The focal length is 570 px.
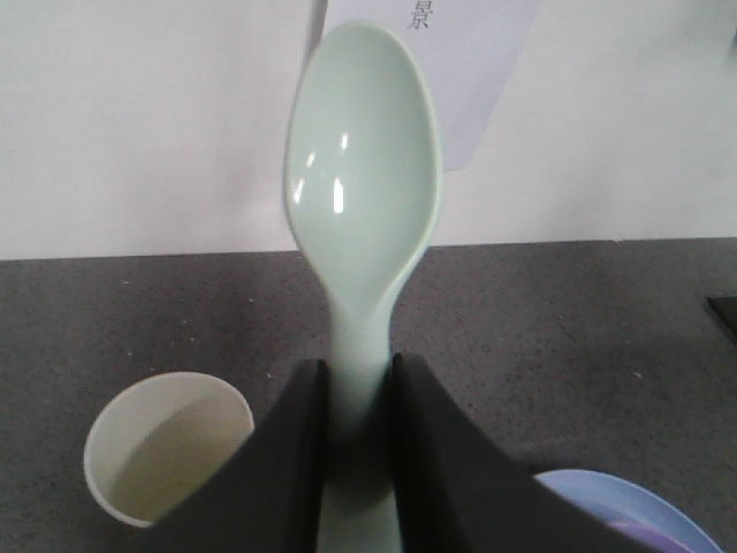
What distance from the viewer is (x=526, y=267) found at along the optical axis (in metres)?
0.67

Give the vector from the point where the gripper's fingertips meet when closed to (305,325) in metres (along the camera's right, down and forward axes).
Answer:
(-0.049, 0.040, 0.430)

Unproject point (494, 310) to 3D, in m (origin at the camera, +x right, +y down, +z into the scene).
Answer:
(0.147, 0.062, 0.610)

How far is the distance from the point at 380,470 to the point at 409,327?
0.47 metres

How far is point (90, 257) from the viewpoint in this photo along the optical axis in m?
0.56

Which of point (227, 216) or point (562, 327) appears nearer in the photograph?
point (227, 216)

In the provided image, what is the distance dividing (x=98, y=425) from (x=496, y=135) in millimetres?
429

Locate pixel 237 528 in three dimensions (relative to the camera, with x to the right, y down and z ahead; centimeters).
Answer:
(-1.3, 3.0, 6.4)

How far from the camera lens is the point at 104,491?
12.12 inches

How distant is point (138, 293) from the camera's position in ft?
1.78

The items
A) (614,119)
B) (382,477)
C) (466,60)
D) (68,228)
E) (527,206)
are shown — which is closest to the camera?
(382,477)

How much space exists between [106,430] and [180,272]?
0.850 feet

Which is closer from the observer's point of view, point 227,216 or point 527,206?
point 227,216

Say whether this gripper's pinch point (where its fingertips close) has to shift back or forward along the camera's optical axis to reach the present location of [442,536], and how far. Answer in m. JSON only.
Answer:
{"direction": "back", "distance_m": 0.052}

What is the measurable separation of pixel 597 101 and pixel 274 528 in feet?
1.92

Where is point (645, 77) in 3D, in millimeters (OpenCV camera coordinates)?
(278, -168, 557)

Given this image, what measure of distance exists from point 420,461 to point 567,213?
0.64 metres

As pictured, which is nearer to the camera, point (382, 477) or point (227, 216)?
point (382, 477)

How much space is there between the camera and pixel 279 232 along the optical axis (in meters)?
0.60

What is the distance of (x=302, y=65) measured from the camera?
1.543ft

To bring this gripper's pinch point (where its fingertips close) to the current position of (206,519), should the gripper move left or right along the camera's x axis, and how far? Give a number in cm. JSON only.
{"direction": "left", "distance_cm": 1.7}

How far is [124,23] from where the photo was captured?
0.41m

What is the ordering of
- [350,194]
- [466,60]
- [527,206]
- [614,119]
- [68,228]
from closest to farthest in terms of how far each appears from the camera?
[350,194]
[466,60]
[68,228]
[614,119]
[527,206]

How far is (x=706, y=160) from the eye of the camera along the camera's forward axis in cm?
66.4

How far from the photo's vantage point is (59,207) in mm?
514

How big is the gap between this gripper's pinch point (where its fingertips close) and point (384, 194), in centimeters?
4.5

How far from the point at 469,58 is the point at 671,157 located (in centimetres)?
31.5
